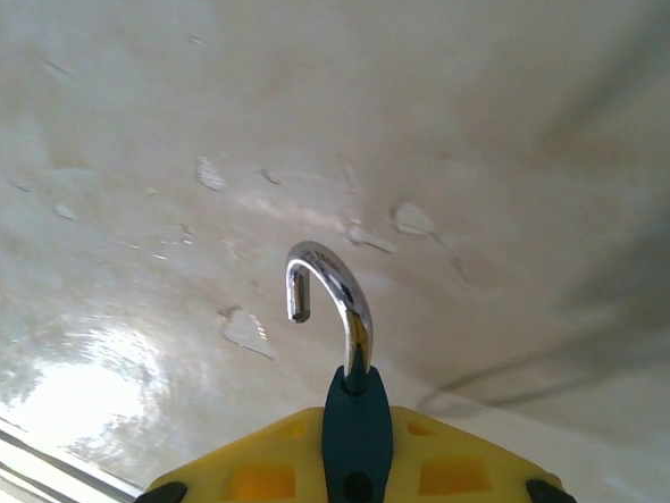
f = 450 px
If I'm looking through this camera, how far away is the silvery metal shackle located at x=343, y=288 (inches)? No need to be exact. 3 inches
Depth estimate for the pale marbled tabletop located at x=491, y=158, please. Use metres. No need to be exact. 0.08 metres
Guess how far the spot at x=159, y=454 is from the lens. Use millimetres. 164 millimetres
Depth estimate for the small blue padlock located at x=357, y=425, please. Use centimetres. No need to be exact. 7 centimetres
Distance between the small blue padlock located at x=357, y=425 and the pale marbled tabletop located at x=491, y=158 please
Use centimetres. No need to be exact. 5 centimetres
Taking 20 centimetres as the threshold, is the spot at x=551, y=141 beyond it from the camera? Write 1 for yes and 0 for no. 0
